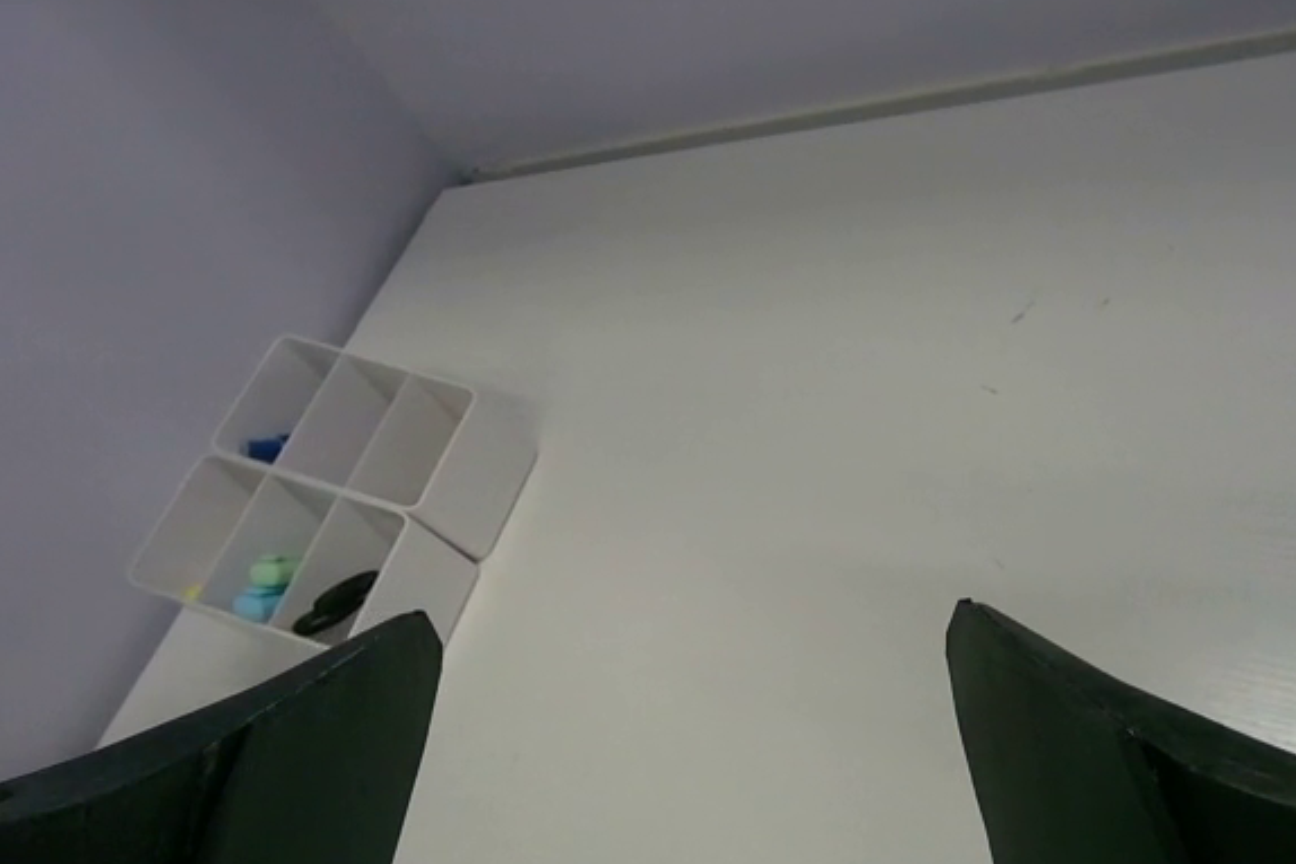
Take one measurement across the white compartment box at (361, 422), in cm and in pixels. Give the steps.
Physical size: about 19.6 cm
Edges: (254, 378), (521, 488)
Size in the image = sqrt((521 - 254)^2 + (488 - 378)^2) = 289 px
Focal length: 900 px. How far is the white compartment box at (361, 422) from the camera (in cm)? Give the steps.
Depth = focal length * physical size / size in the image = 900 * 19.6 / 289 = 61.0 cm
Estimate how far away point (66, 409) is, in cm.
69.1
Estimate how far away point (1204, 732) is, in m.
0.091
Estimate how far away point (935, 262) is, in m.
0.551
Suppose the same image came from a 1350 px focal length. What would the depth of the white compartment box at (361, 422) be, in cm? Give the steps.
Depth = focal length * physical size / size in the image = 1350 * 19.6 / 289 = 91.6 cm
